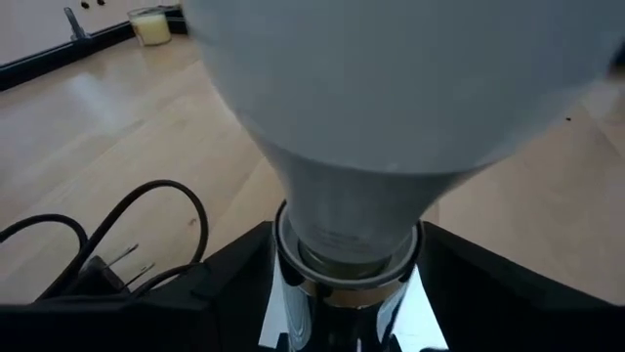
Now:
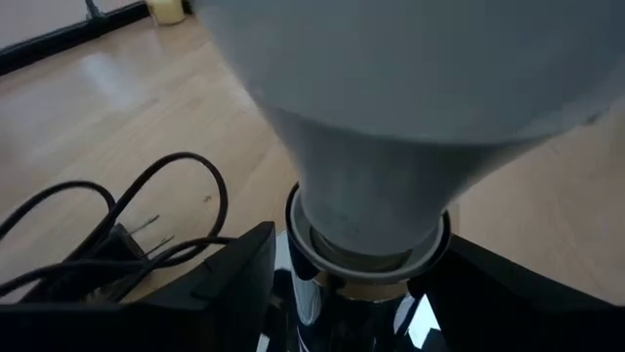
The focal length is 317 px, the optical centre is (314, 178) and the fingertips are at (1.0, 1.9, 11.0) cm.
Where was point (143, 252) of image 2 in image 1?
[122, 283]
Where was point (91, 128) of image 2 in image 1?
[75, 151]
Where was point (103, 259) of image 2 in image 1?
[81, 295]
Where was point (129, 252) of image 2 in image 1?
[109, 285]
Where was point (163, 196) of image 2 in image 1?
[142, 224]
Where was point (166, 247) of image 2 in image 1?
[148, 277]
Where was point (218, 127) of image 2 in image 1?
[201, 150]
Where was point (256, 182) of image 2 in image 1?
[241, 202]
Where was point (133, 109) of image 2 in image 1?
[118, 131]
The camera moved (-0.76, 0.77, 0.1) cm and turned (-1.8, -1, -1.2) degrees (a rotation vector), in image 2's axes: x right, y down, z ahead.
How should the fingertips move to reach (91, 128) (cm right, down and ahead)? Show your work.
Match in image 1: (75, 151)
Lens distortion: small
Without the rotation = (75, 151) rotated by (1.8, 1, 1.2) degrees = (83, 136)
Shift in x = 83 − 91 = -8 px, too small to triangulate
Estimated depth ≈ 26.6 cm
Right of the camera ≈ -19.0 cm
Down from the camera ≈ -4.2 cm
From the fingertips = (right, down, depth) − fingertips = (-19.0, -4.2, 26.6) − (1.0, 1.9, 11.0) = (-20.0, -6.1, 15.6) cm
Between the fingers? no
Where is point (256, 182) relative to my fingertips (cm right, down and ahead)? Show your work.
Match in image 1: (241, 202)
Lens distortion: small
Without the rotation = (241, 202) rotated by (1.8, 1, 1.2) degrees = (247, 190)
Shift in x = 247 − 256 = -9 px, too small to triangulate
Estimated depth ≈ 21.0 cm
Right of the camera = (x − centre x) × depth / focal length = (256 − 314) × 21.0 / 317 = -3.8 cm
Down from the camera = (y − centre y) × depth / focal length = (182 − 178) × 21.0 / 317 = 0.3 cm
From the fingertips = (right, down, depth) − fingertips = (-3.8, 0.3, 21.0) − (1.0, 1.9, 11.0) = (-4.8, -1.6, 10.0) cm
Between the fingers? no
